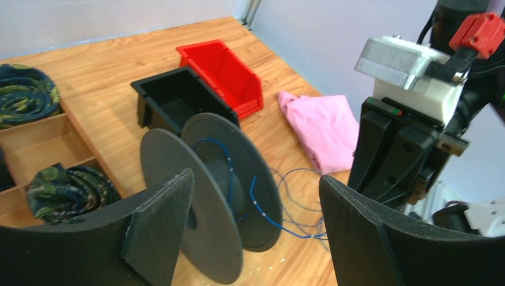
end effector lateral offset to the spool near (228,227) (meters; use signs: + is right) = -0.025
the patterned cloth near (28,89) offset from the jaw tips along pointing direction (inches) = 8.4
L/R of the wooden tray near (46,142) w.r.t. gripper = left
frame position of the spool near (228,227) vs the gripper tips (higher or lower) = lower
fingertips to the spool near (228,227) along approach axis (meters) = 0.012
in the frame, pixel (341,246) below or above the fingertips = below
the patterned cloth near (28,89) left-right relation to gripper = left
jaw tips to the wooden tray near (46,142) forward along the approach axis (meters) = 0.158
